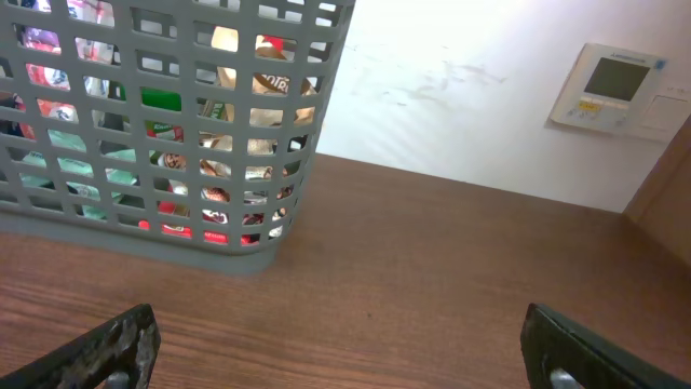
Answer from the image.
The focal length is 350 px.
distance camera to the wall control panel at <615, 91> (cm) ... 54.8
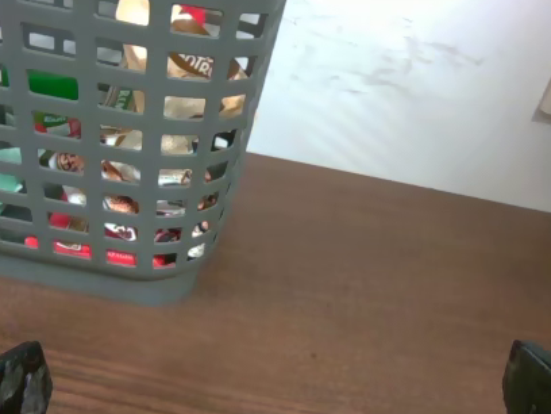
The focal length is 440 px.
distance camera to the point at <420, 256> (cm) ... 47.4
